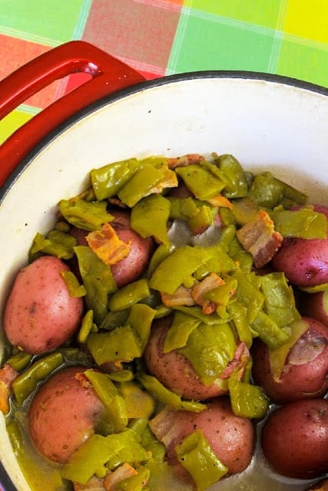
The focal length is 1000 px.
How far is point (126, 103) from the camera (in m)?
0.522
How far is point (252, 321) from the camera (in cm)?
53.5
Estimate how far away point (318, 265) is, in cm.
55.2
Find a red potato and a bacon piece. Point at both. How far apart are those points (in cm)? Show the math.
Red potato: pixel (213, 430), depth ≈ 52.2 cm
Bacon piece: pixel (260, 238), depth ≈ 55.4 cm
Offset across the image ≈ 10.4 cm
Depth offset = 55.4 - 52.2 = 3.2 cm
Distance = √(offset across the image² + depth offset²) = √(10.4² + 3.2²) = 10.9 cm
